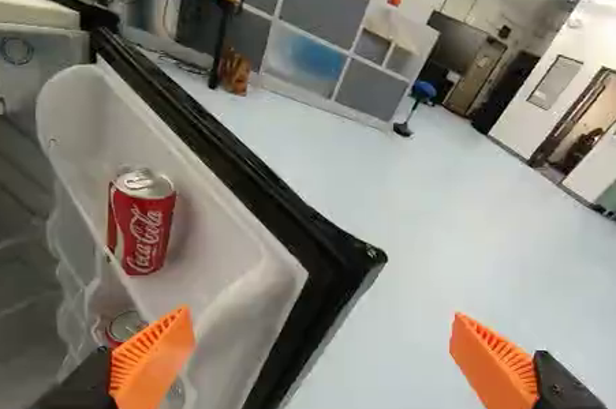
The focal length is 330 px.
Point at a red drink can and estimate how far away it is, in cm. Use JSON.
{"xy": [141, 195], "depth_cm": 28.4}
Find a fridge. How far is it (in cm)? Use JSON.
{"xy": [17, 102], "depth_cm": 45.3}
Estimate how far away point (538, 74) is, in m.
6.895
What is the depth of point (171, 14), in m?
2.807
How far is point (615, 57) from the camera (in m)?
5.685
